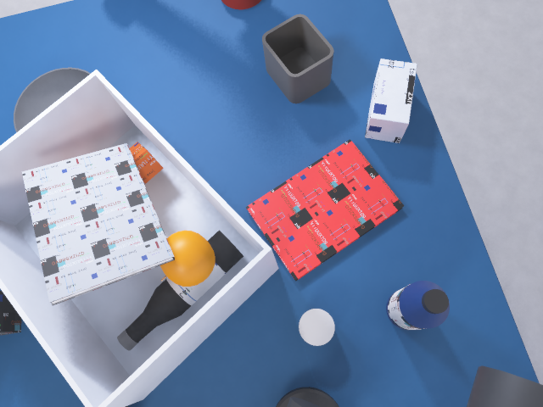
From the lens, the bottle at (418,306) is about 0.563 m away.
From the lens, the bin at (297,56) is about 0.854 m away.
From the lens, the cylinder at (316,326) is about 0.656 m away.
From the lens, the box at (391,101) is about 0.729 m away.
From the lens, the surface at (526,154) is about 1.599 m away.
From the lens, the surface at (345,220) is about 0.737 m away.
